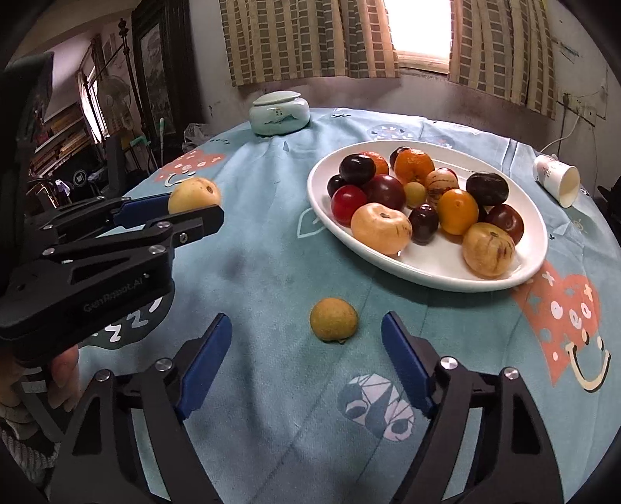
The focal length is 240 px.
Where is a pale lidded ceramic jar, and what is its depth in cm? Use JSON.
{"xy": [278, 113], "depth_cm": 42.4}
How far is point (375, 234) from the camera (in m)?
0.159
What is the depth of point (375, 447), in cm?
9.2
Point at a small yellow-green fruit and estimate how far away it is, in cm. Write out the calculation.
Location: (333, 318)
Edges: (309, 320), (358, 320)
Span in pixels = 358 - 309 = 49 px
True span ≈ 3.0 cm
Depth = focal length · true span / span in pixels = 240 · 3.0 / 49 = 14.7 cm
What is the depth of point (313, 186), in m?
0.215
